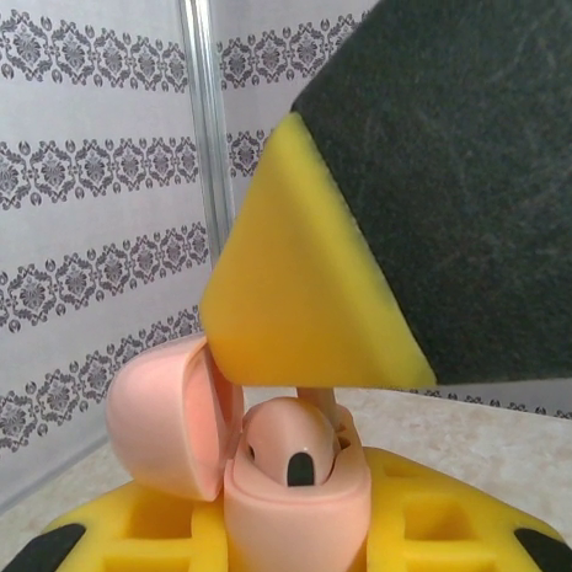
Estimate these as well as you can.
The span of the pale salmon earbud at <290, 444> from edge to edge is 1.3 cm.
